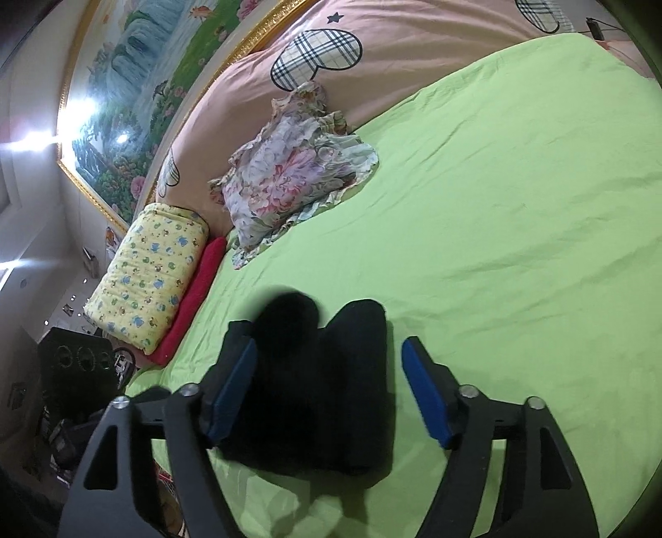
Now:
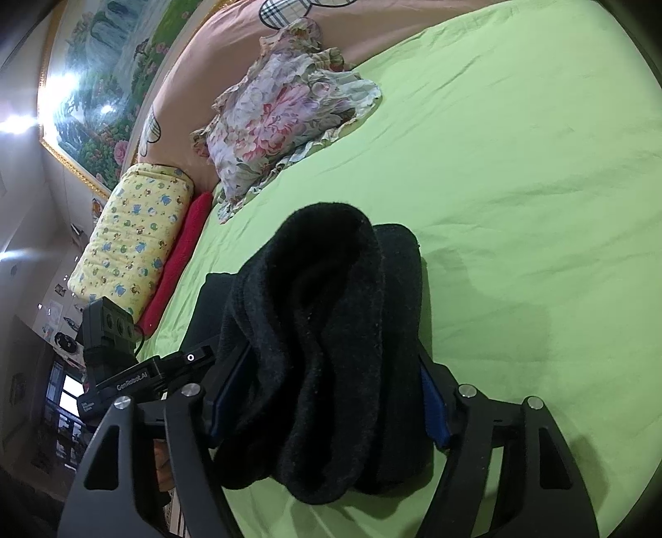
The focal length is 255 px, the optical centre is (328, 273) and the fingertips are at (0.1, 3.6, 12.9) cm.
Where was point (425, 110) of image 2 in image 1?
[412, 182]
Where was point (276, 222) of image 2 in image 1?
[286, 277]
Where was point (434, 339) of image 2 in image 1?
[397, 376]
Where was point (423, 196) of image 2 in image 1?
[399, 270]
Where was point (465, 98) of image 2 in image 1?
[447, 171]
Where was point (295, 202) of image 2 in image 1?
[303, 260]
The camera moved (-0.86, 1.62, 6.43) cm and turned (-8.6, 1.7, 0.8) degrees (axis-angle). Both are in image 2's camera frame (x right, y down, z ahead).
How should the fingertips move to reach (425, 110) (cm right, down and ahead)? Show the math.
Match in image 1: (412, 182)
Lens distortion: too large to triangulate
Depth by eye ≈ 23.3 cm
Right of the camera ≈ 11.1 cm
Down from the camera ≈ -18.7 cm
Offset = (right, down, depth) - fingertips = (11.1, -18.7, 23.3) - (0.1, 3.6, 12.9) = (11.0, -22.3, 10.4) cm
Between the fingers? no
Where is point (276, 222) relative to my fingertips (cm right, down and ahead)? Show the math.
Match in image 1: (286, 277)
Lens distortion: too large to triangulate
Depth by eye ≈ 35.4 cm
Right of the camera ≈ -7.4 cm
Down from the camera ≈ -7.3 cm
Offset = (right, down, depth) - fingertips = (-7.4, -7.3, 35.4) - (0.1, 3.6, 12.9) = (-7.5, -10.9, 22.5) cm
Between the fingers? no
